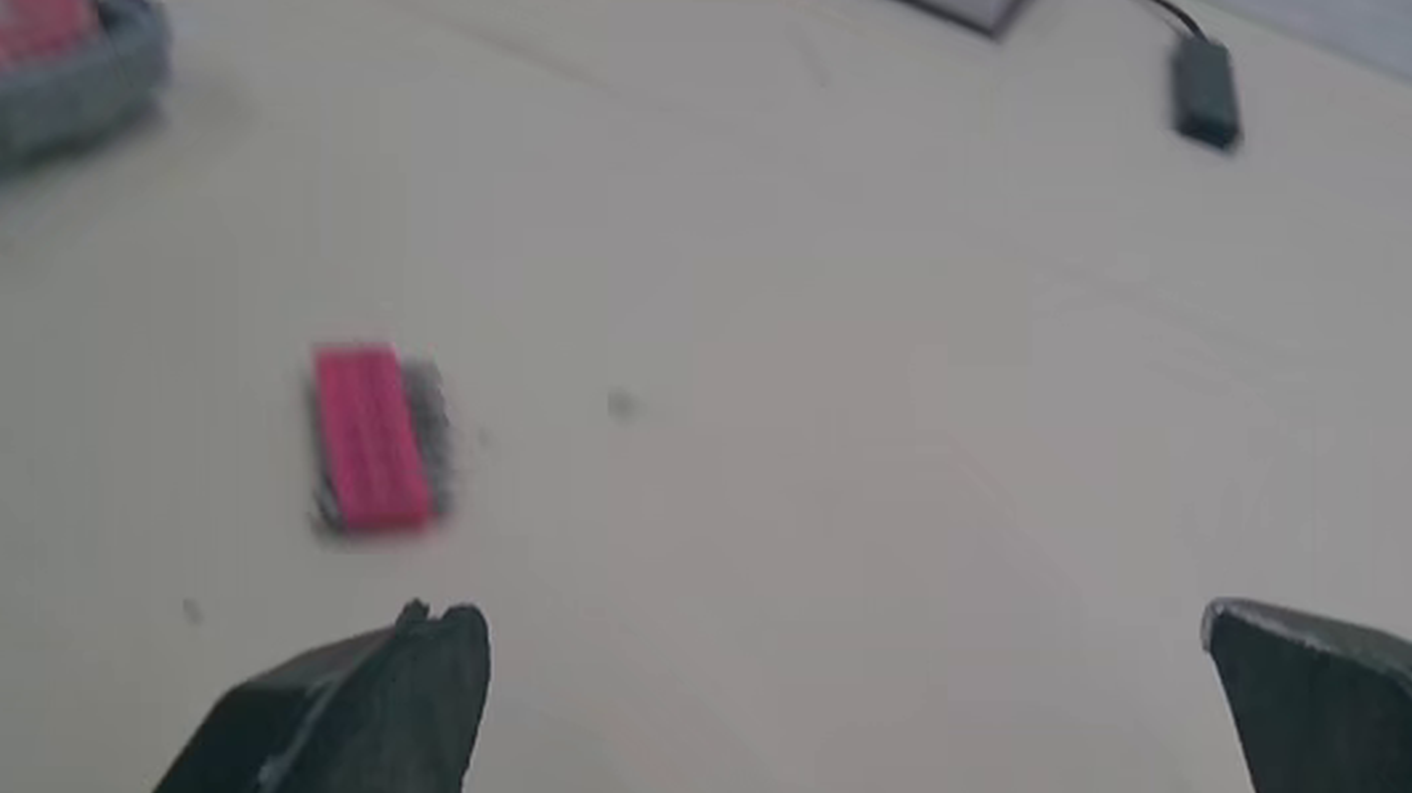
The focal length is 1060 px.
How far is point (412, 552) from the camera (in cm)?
21.7
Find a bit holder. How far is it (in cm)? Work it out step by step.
Location: (370, 441)
Edge pixels: (315, 443), (447, 432)
Apparent span = sqrt((447 - 315)^2 + (443 - 432)^2) = 132 px
Real span: about 2.8 cm
Depth = focal length * real span / apparent span = 1060 * 2.8 / 132 = 22.5 cm
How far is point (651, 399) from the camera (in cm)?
27.2
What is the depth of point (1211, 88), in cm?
54.3
